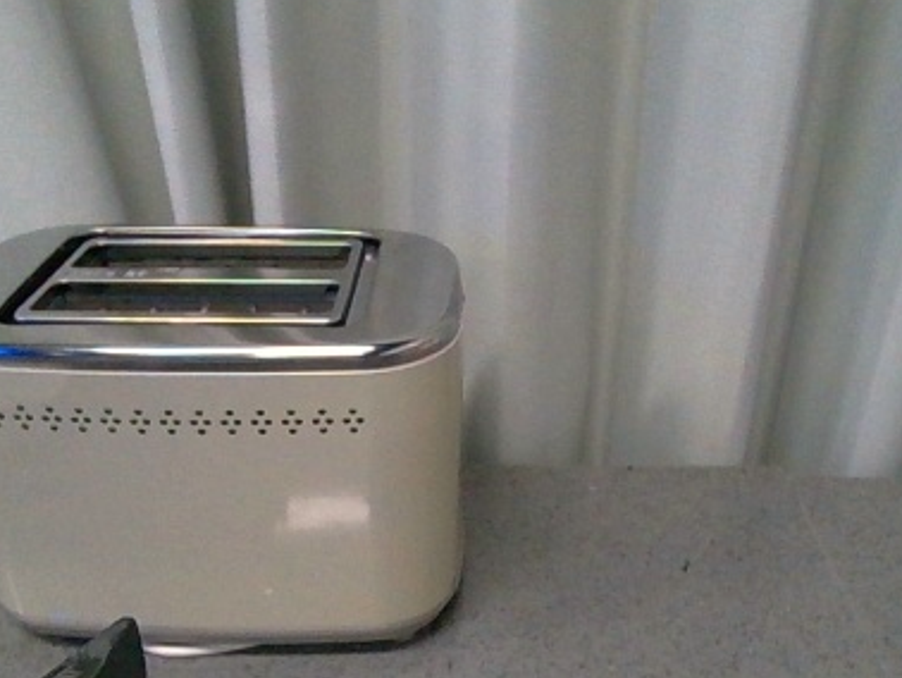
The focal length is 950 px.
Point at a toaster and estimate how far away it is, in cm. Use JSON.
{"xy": [206, 421], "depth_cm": 41.2}
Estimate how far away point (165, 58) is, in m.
0.532
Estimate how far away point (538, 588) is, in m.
0.540
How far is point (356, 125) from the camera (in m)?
0.587
